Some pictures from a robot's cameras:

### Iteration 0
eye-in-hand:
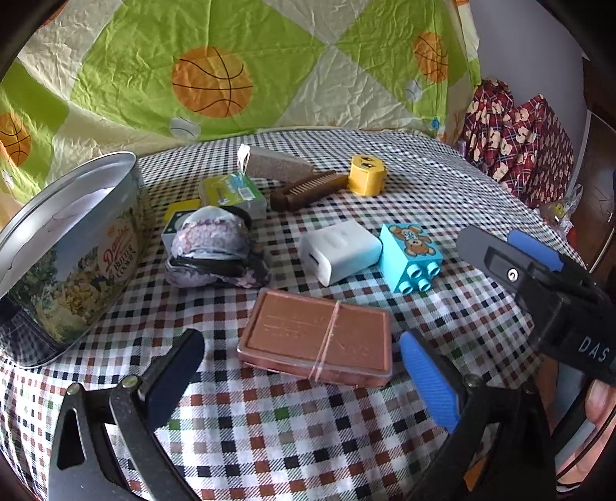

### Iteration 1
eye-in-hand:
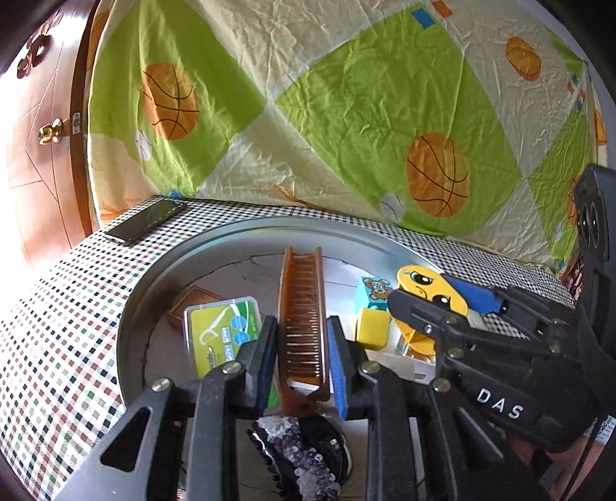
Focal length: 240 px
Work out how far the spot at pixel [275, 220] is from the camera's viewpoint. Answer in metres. That's 0.245 metres.
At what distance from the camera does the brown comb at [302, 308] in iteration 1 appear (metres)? Roughly 0.122 metres from the viewpoint.
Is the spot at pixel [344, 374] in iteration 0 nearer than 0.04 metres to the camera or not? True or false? false
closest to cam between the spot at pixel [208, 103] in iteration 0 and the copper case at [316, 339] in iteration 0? The copper case at [316, 339] in iteration 0 is closer.
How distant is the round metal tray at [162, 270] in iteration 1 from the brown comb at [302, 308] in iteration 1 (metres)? It's about 0.118 metres.
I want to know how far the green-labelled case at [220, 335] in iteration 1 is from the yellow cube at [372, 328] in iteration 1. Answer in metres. About 0.112 metres, straight-line.
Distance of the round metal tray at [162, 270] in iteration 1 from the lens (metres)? It's about 0.162 metres away.
